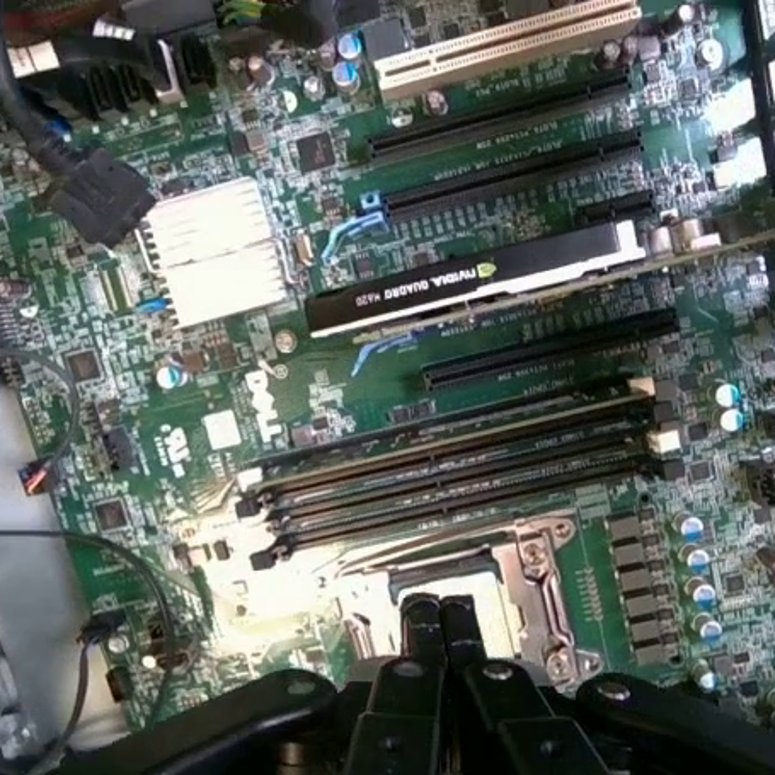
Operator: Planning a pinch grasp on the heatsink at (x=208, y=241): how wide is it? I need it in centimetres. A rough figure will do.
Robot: 5 cm
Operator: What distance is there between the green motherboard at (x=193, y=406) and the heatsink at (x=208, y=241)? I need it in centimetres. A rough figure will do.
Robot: 6 cm
